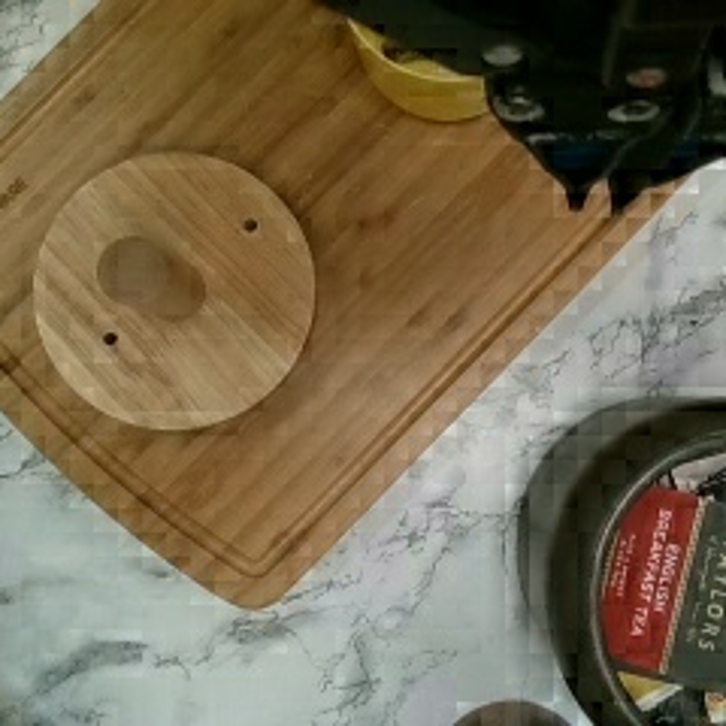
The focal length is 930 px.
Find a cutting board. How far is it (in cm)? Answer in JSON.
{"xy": [455, 249], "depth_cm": 50.6}
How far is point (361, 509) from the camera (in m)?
0.498
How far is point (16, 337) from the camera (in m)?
0.500
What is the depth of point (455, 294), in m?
0.505
